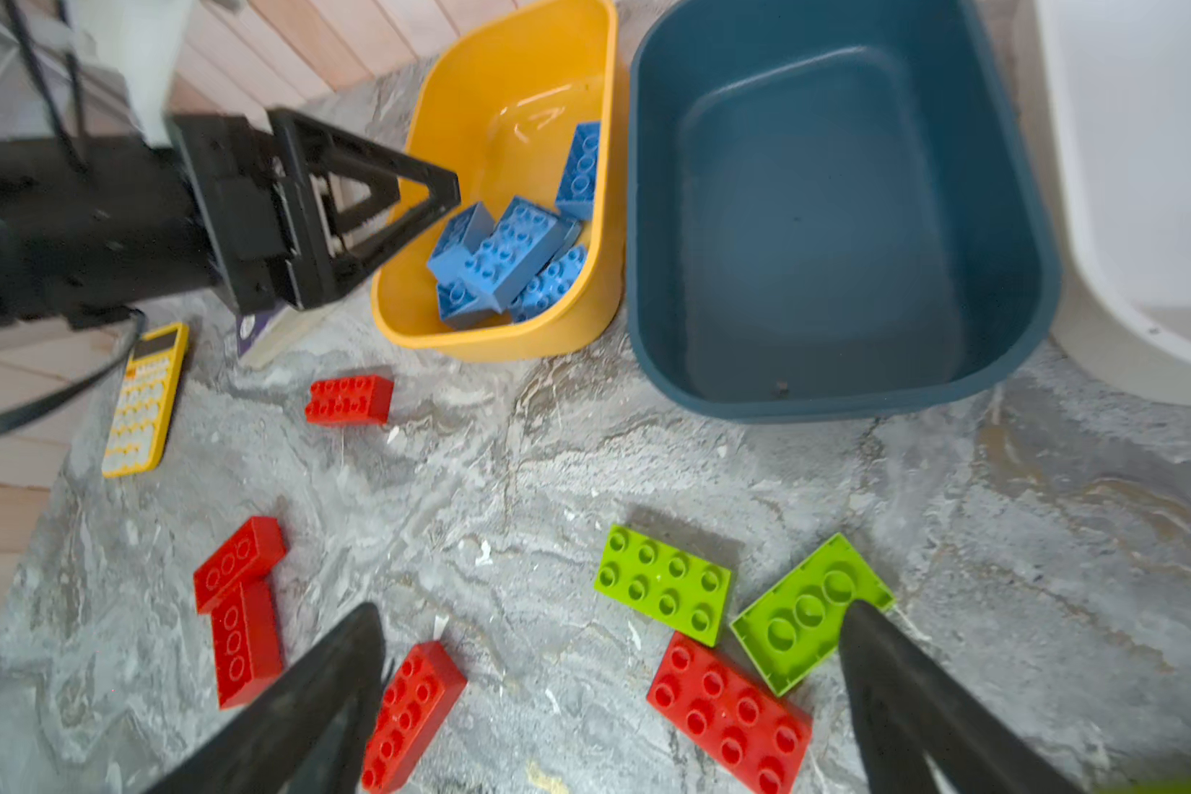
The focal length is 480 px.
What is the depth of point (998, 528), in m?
0.20
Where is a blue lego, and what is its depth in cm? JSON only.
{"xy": [578, 178], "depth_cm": 33.1}
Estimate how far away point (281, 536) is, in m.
0.36
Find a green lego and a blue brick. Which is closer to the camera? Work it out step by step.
Green lego: at (784, 629), depth ≈ 21.4 cm
Blue brick: at (525, 242), depth ≈ 30.4 cm
Comparison: 21.4 < 30.4
Closer: green lego
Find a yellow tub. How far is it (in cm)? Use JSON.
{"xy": [525, 79], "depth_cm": 39.4}
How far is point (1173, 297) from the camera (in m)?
0.20
